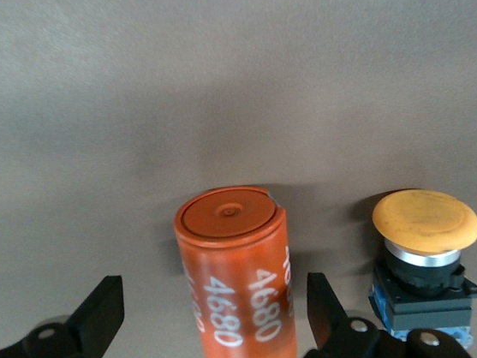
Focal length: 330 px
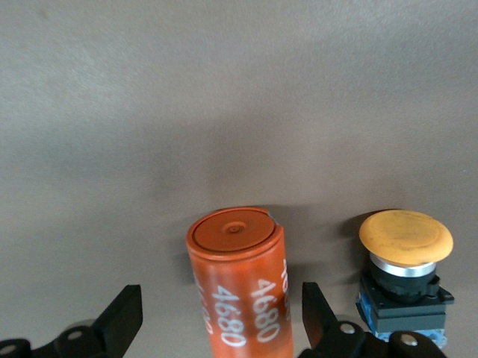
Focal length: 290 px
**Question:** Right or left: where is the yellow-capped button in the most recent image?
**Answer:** right

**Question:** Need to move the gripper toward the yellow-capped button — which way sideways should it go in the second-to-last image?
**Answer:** right

